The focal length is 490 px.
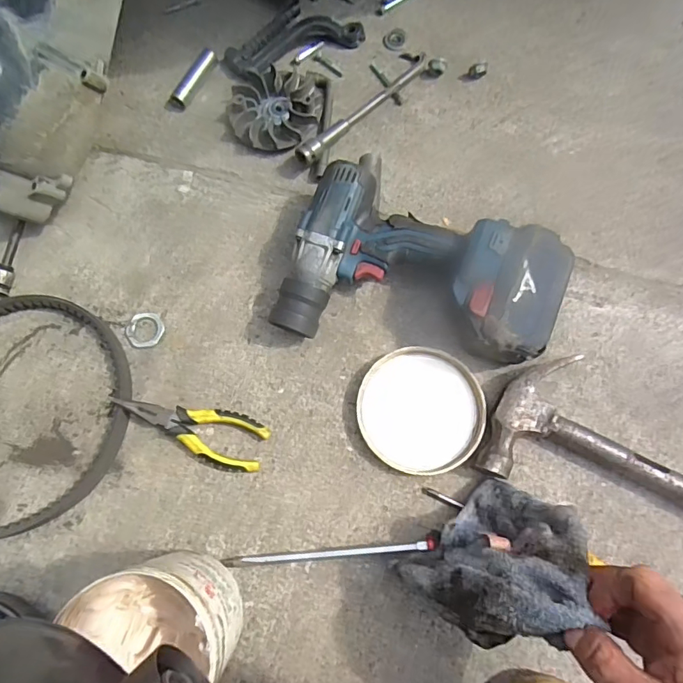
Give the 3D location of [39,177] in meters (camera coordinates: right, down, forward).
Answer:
(-0.301, -0.164, 0.481)

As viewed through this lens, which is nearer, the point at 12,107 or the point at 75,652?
the point at 75,652

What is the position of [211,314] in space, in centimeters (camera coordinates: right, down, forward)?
(-14.0, -3.0, 52.2)

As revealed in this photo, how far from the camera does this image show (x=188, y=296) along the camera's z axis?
20.75 inches

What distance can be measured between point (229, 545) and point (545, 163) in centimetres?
53.1

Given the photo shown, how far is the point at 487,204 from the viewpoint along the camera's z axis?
546 millimetres

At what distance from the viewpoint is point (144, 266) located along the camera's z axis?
53.7 cm

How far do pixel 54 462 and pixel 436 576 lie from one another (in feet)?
1.237

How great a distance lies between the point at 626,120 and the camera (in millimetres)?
574

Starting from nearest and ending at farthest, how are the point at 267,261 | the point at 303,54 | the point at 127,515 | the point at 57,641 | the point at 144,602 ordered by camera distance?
the point at 57,641
the point at 144,602
the point at 127,515
the point at 267,261
the point at 303,54

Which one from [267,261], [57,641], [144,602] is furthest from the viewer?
[267,261]

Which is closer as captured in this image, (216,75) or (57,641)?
(57,641)

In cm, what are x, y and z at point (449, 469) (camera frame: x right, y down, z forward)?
(10.5, 12.5, 47.7)

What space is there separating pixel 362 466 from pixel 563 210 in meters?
0.358

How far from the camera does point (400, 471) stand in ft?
1.558

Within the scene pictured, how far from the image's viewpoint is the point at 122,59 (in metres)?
0.600

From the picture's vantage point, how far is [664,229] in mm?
540

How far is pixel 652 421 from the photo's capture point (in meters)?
0.486

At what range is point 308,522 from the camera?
18.44 inches

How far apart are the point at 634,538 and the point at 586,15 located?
24.07 inches

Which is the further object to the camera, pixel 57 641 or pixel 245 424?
pixel 245 424

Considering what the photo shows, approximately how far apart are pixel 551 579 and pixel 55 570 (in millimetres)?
430

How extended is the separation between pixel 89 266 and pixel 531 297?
46.4 centimetres
